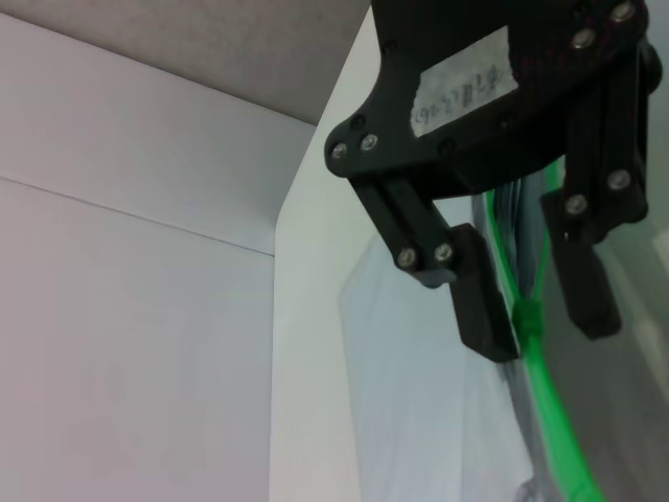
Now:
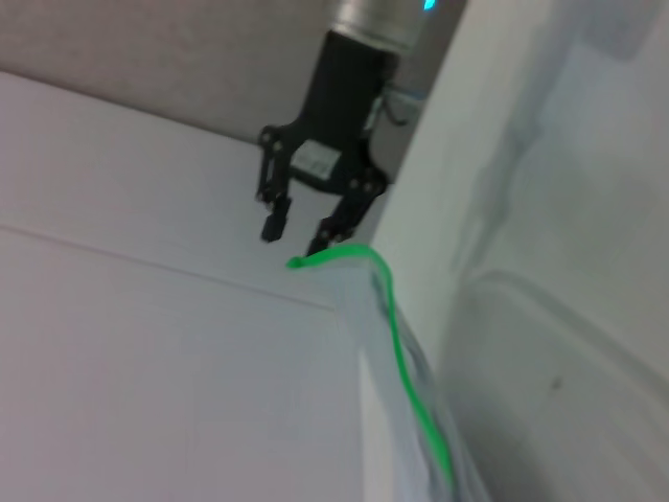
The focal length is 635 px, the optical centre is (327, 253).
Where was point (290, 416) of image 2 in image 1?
[203, 355]
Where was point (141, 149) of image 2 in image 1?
[49, 70]
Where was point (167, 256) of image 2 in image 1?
[75, 187]
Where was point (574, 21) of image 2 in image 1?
out of view
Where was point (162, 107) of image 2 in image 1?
[74, 27]
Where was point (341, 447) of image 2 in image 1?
[255, 385]
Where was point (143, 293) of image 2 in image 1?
[48, 224]
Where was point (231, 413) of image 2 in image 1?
[141, 351]
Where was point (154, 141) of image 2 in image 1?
[63, 64]
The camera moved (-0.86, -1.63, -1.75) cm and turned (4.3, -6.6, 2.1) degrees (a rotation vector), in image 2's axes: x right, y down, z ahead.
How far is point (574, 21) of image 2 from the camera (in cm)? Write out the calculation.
Same point in image 1: out of view, so can't triangulate
Depth ≈ 46.5 cm
